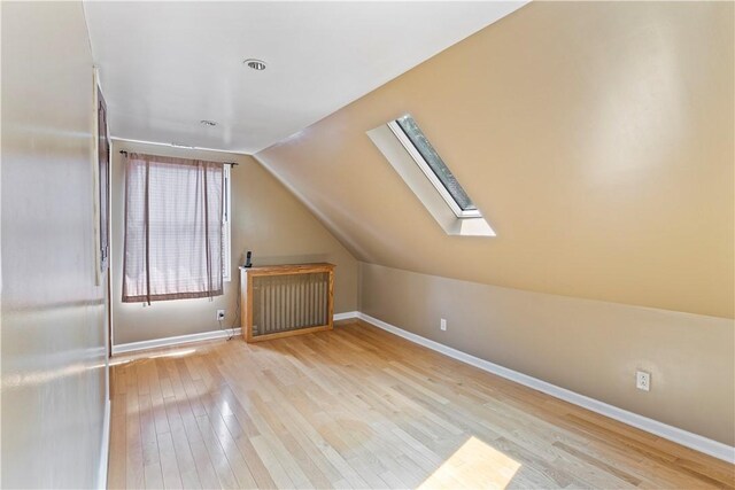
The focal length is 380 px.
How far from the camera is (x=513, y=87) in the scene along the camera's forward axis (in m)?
1.75

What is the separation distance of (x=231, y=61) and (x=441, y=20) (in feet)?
3.49

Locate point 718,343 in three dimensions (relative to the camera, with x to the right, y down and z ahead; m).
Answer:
(2.09, 0.59, 2.28)

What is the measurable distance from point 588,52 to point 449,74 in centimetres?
63

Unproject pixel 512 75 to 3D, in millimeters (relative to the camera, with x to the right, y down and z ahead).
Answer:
(646, -756, 1705)

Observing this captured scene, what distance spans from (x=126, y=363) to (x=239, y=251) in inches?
63.0

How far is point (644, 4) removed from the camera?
4.09ft

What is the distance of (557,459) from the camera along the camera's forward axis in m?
2.22

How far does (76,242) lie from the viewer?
44.9 inches

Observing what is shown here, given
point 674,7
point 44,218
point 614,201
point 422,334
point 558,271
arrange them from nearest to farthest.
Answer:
point 44,218, point 674,7, point 614,201, point 558,271, point 422,334

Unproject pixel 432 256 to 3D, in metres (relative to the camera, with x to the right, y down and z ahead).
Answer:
(0.64, 0.11, 3.76)

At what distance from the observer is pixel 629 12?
4.21 ft

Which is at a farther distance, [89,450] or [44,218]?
[89,450]

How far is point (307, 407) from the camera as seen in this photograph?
2.84 m

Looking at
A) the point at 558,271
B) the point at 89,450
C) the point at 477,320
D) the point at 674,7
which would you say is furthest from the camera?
the point at 477,320

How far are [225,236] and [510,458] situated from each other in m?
3.63

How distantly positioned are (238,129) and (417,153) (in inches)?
60.6

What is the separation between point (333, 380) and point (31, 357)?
9.55ft

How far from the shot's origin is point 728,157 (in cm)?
147

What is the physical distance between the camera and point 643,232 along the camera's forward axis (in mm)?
2012

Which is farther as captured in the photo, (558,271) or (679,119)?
(558,271)

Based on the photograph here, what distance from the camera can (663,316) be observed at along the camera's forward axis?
98.0 inches

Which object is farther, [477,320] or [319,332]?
[319,332]
